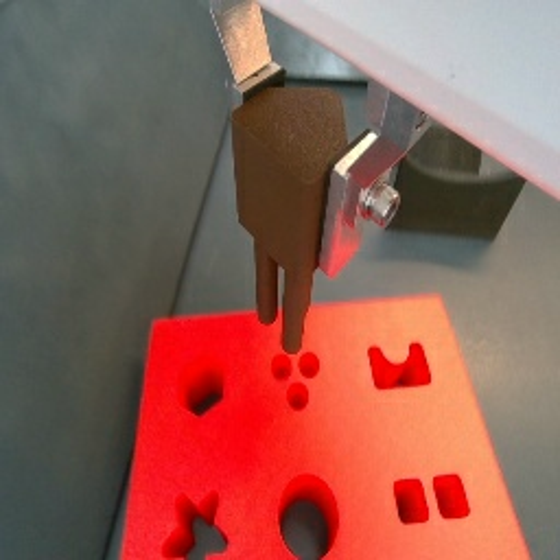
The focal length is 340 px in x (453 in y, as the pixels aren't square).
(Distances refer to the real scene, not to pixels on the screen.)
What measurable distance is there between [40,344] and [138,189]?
0.142 m

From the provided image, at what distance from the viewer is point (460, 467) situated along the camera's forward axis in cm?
21.3

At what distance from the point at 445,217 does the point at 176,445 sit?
0.309 meters

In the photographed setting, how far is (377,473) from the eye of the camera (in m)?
0.212

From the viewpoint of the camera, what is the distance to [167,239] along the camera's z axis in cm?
34.1

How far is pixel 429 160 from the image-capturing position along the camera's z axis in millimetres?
414

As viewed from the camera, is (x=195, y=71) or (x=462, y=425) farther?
(x=195, y=71)

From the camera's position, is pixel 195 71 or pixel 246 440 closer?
pixel 246 440

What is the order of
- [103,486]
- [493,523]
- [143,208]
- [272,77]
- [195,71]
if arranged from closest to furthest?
[272,77] → [493,523] → [103,486] → [143,208] → [195,71]

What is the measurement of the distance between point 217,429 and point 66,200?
0.185 metres

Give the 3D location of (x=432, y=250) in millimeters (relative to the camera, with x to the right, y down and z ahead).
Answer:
(169, -25, 364)

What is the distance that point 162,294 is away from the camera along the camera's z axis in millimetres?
321

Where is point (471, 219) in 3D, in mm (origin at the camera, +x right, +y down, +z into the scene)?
(208, -49, 357)

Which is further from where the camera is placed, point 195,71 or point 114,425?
point 195,71

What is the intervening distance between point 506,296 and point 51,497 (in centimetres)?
40.1

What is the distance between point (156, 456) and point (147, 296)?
12.2 centimetres

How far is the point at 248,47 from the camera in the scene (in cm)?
11.9

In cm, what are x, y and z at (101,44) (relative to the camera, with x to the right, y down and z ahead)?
(-17.1, -17.7, 33.8)

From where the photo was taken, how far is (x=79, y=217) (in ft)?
0.913

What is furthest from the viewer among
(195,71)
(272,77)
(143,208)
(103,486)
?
(195,71)

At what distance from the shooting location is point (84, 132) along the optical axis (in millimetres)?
300

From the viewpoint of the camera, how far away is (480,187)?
0.331 meters

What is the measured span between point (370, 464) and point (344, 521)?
3.1cm
